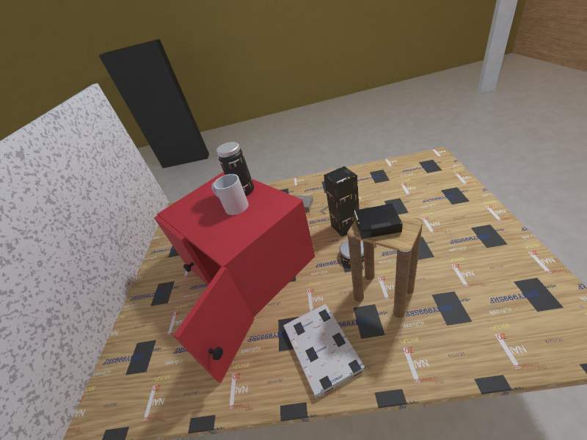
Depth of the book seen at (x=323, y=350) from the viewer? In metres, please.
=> Looks like 0.698m.
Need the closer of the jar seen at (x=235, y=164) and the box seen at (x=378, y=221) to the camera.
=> The closer one is the box.
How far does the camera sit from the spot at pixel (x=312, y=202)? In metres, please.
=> Estimated at 1.166m.
